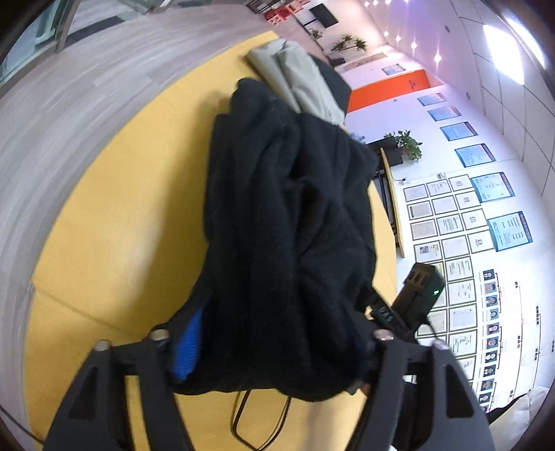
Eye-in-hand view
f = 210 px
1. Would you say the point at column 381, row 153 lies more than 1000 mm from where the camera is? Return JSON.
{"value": true}
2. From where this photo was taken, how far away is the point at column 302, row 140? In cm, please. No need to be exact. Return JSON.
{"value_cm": 15}
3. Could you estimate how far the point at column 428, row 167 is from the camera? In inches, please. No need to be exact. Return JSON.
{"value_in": 89}
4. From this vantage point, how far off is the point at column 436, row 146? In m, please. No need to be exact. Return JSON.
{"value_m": 2.29}
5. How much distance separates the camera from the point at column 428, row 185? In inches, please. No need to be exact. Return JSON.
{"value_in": 85}
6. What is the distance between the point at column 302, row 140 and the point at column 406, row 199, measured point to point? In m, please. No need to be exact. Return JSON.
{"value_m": 2.74}
